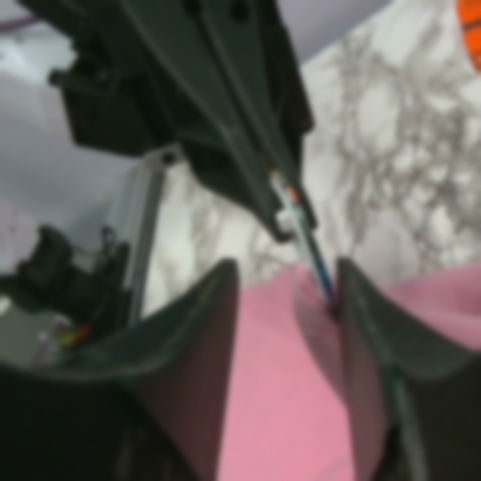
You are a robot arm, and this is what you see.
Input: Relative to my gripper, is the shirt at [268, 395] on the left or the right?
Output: Left.
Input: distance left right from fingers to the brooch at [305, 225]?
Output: 6 mm to the right.
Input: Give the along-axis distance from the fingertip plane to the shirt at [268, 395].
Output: 46 mm.
